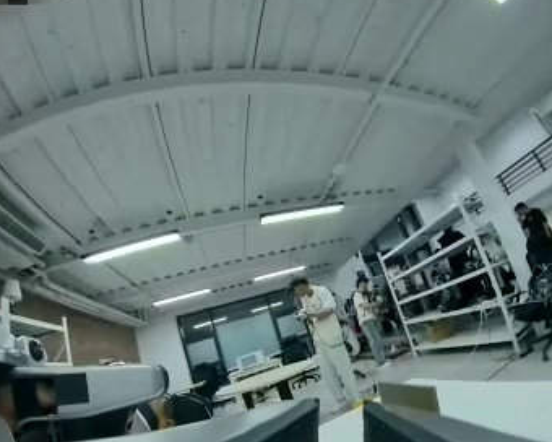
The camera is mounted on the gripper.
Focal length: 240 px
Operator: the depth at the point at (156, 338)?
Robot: 5.33 metres
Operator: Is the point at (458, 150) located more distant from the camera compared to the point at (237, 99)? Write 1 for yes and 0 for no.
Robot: 1
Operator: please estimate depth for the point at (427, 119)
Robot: 2.62 metres
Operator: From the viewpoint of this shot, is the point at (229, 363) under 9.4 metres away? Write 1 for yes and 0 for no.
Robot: 1
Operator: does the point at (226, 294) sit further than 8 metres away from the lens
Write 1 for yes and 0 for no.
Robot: 0
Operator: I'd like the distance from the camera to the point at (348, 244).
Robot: 5.12 metres
